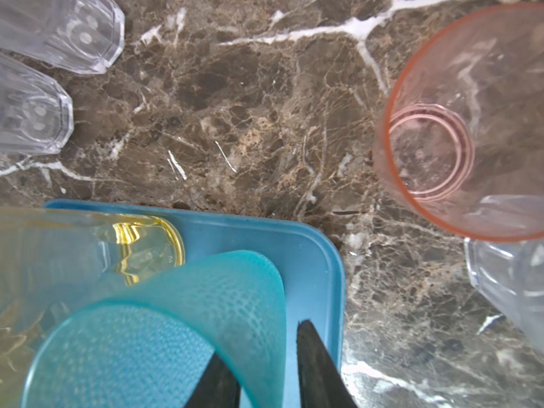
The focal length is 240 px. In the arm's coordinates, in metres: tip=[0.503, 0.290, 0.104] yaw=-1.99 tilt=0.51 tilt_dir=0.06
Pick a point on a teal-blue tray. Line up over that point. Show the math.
Teal-blue tray: at (298, 248)
Where the gripper would land: (296, 272)
Error right in the image ≈ 0.002 m
Error up in the image ≈ 0.016 m
Image right, in the arm's axes = (cos(yaw), sin(yaw)) = (cos(-1.99), sin(-1.99)) = (-0.407, -0.913)
Image up, in the arm's axes = (-sin(yaw), cos(yaw)) = (0.913, -0.407)
Move = error right × image right + error up × image up = 0.002 × (-0.407, -0.913) + 0.016 × (0.913, -0.407) = (0.014, -0.008) m
New position = tip + move = (0.503, 0.290) + (0.014, -0.008) = (0.517, 0.282) m
Distance to move = √(0.014² + (-0.008)²) = 0.016 m
Lined up already (within 0.02 m)? 0.016 < 0.02, so yes
